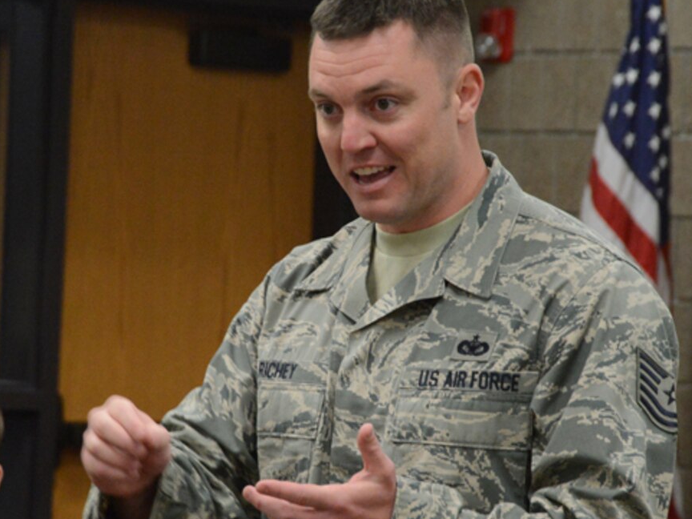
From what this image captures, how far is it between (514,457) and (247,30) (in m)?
6.77

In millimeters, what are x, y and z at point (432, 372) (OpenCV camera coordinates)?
(88, 114, 3018)

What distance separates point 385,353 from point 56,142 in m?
5.90

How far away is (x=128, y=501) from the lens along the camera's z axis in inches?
122

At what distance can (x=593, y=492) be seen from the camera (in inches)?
108

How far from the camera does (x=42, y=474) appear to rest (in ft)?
29.3

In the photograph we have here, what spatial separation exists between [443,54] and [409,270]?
0.26 meters

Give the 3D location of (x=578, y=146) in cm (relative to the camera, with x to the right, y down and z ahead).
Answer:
(69, -33, 885)

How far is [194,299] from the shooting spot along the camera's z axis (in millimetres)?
9444

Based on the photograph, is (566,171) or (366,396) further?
(566,171)

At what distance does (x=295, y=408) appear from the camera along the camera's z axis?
321 centimetres

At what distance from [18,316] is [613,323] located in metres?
6.29

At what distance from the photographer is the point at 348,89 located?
3055 mm

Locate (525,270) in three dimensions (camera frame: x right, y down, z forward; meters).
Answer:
(0.18, 0.01, 3.04)

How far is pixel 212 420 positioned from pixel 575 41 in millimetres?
5677

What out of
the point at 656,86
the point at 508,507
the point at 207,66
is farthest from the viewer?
the point at 207,66

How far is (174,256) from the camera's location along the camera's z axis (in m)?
9.40

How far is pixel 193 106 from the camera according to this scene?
947cm

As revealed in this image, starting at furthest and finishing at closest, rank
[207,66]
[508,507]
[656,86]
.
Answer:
1. [207,66]
2. [656,86]
3. [508,507]

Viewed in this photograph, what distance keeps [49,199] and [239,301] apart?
865 mm

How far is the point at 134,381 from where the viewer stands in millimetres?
9290

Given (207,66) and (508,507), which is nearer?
(508,507)

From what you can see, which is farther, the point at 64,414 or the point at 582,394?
the point at 64,414
